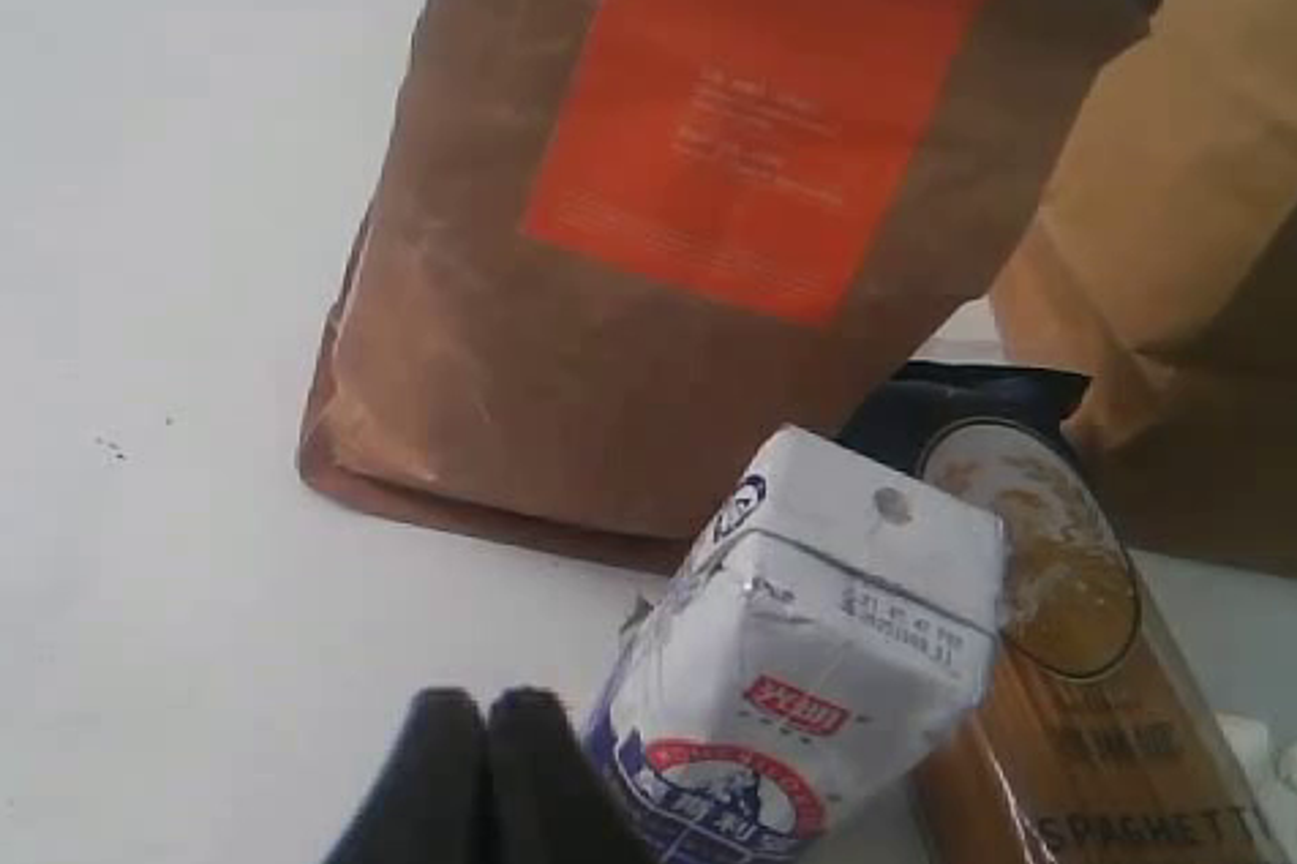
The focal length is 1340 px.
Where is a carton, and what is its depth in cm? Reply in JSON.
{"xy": [799, 669], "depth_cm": 21.9}
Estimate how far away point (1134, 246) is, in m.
0.38
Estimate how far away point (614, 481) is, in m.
0.31
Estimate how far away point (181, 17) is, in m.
0.44
